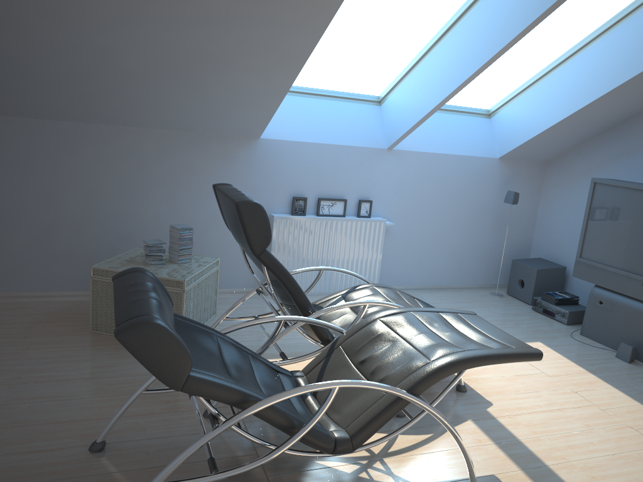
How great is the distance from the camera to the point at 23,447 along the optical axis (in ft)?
8.99

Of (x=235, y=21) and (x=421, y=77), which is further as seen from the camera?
(x=421, y=77)

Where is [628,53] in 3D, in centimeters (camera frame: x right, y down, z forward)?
(256, -157, 464)

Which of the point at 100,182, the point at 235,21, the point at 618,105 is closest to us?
the point at 235,21

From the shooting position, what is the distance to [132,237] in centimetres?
496

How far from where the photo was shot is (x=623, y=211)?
16.0ft

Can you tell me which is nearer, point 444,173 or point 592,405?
point 592,405

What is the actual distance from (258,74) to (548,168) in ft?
12.6

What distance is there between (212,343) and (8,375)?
5.37 ft

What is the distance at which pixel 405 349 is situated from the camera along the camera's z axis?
278cm

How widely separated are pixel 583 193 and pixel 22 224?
17.8 ft

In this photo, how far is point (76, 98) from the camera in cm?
422

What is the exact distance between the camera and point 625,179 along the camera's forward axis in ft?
17.9

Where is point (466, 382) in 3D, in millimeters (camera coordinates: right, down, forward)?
(1028, 1005, 3954)

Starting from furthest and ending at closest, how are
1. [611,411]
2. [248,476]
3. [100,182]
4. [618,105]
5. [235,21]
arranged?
1. [618,105]
2. [100,182]
3. [611,411]
4. [235,21]
5. [248,476]

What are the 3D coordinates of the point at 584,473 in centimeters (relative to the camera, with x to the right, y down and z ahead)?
(141, 125, 299)

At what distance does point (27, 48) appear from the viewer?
3581 mm

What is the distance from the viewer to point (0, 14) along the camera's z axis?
10.7 feet

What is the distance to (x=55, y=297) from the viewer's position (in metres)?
4.81

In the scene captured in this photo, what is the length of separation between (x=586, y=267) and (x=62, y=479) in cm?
459

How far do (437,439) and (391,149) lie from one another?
324 cm

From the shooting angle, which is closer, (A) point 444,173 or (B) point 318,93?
(B) point 318,93

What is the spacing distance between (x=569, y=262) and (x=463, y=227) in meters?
1.19
